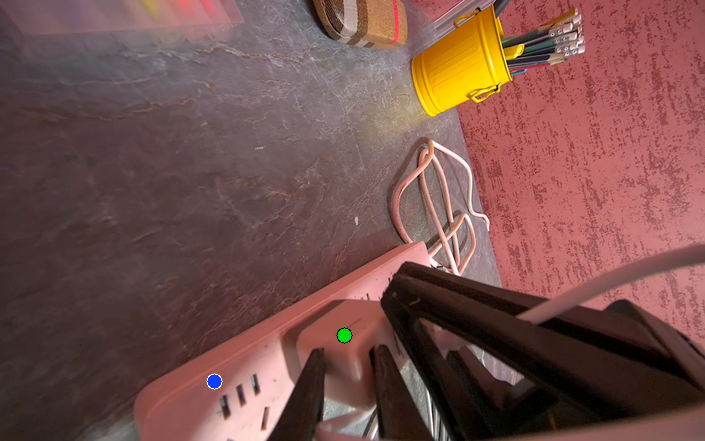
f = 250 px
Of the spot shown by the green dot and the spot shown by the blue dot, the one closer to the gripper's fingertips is the spot shown by the green dot.
